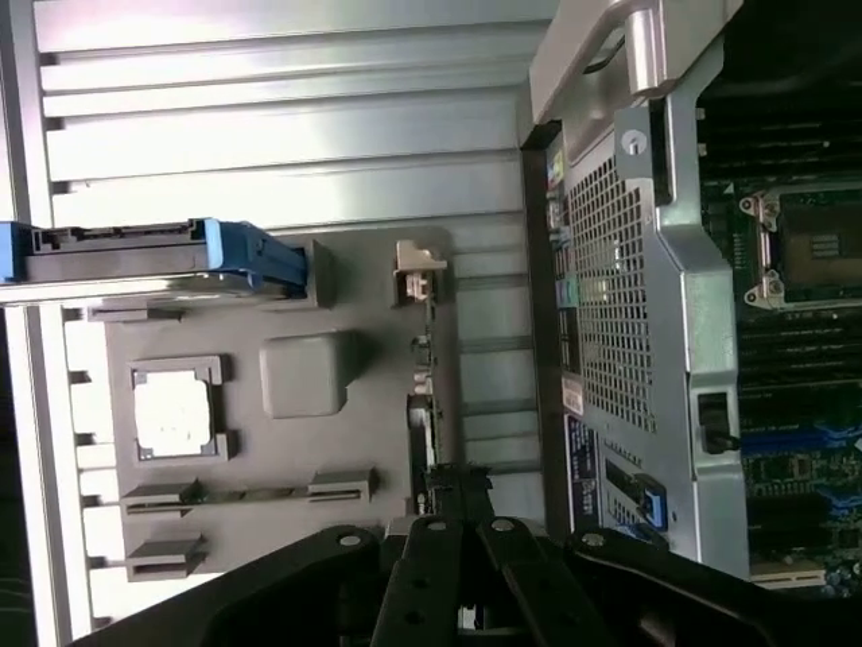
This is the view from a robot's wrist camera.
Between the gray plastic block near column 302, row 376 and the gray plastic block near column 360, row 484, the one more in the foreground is the gray plastic block near column 302, row 376.
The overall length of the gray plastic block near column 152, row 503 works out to 0.039 m.
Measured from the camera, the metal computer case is 0.194 m away.
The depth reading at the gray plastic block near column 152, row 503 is 0.306 m.
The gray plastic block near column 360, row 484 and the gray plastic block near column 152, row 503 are 0.121 m apart.
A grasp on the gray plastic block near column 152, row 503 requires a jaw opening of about 0.022 m.
